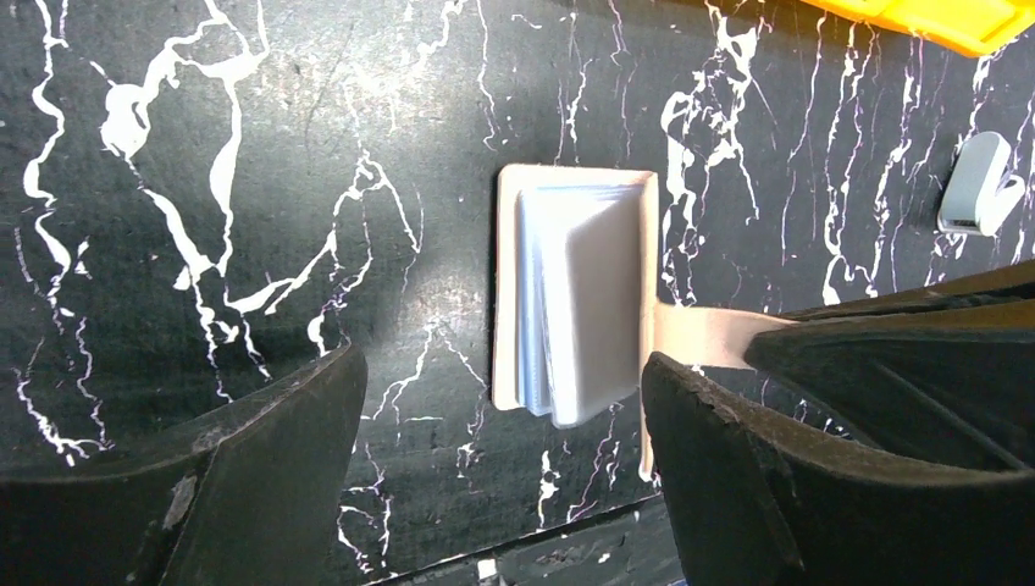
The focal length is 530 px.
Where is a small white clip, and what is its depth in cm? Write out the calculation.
Location: (986, 189)
Edges: (970, 234), (1003, 138)
Size in pixels = √((1003 - 970)² + (234 - 138)²) = 102 px
Real size ≈ 6.7 cm
Distance from the camera = focal length · real size / size in pixels = 530 · 6.7 / 102 = 34.8 cm
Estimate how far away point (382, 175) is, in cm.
19.2
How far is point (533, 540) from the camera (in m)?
0.266
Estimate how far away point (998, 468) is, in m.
0.135
